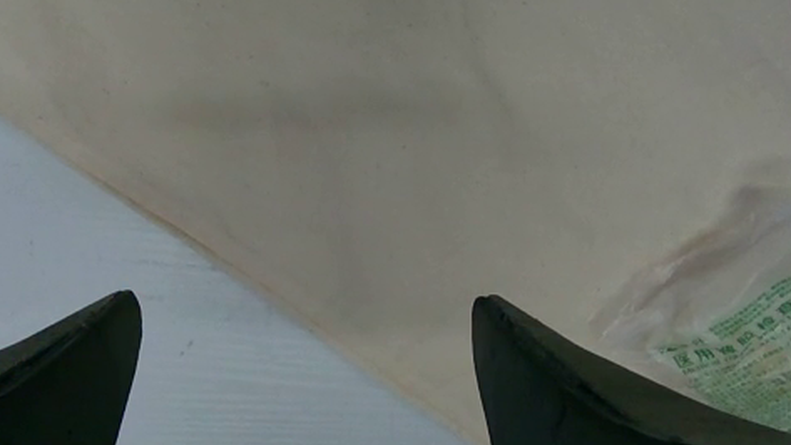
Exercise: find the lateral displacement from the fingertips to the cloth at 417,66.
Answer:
Should be 3.5 cm to the right.
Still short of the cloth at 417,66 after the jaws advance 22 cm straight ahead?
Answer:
No.
